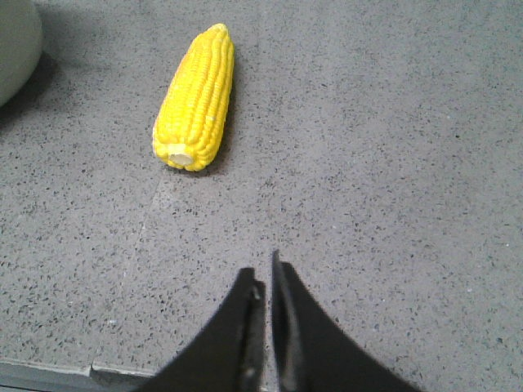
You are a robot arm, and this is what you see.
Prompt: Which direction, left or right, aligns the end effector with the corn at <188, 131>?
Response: left

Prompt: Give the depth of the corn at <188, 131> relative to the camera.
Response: 290 millimetres

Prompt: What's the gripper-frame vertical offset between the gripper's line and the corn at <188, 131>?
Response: up by 7 millimetres

